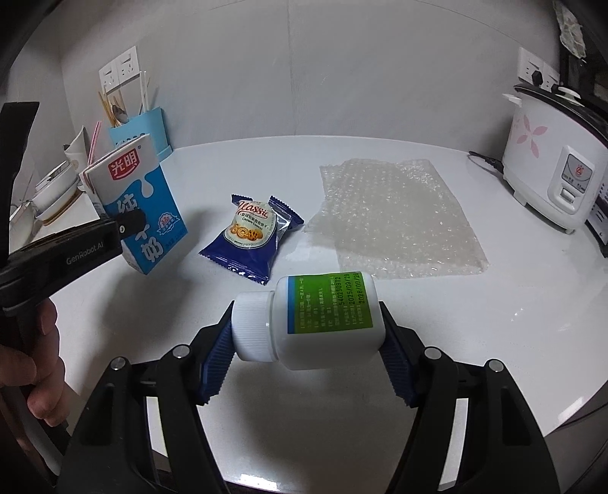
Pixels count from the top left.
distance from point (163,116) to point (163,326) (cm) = 53.7
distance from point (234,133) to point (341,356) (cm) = 52.4
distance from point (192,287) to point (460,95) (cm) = 58.0
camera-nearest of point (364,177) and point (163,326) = point (163,326)
